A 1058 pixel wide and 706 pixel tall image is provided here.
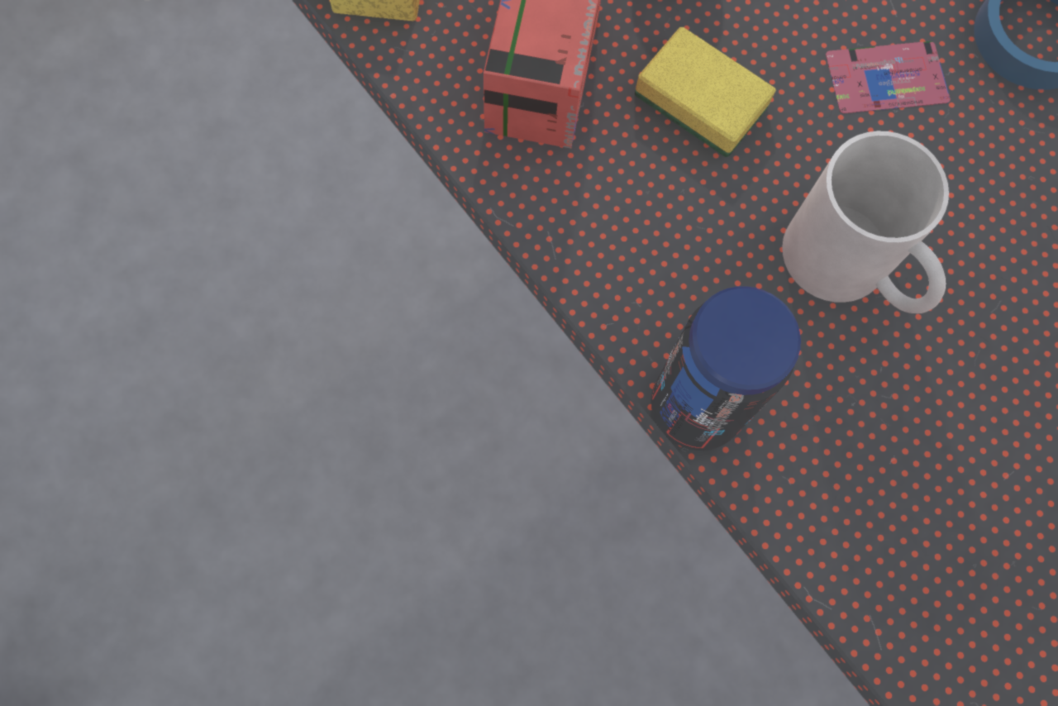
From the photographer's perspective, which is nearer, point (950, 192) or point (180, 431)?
point (950, 192)

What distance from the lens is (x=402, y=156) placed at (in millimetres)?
1811

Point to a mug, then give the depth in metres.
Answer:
(880, 204), 0.735 metres

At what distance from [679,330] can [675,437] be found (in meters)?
0.083

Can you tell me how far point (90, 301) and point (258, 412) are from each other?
34.1 centimetres

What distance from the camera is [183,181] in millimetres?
1784

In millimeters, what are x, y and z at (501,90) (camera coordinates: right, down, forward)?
(-19, -179, 715)

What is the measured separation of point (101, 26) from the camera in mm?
1870

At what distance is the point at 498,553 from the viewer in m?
1.612

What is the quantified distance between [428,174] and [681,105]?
1.089 m

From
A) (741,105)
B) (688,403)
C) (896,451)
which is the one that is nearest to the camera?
(688,403)

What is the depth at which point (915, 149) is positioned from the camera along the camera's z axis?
0.666 metres

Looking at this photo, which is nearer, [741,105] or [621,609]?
[741,105]

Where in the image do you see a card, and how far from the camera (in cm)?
(887,77), 79.8 cm

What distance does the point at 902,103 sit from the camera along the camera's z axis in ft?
2.597

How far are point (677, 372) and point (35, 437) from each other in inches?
53.11

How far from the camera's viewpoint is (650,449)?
5.475 ft

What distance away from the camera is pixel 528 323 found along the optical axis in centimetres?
172.6

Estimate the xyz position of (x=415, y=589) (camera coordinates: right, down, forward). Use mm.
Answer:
(-172, 358, 1592)
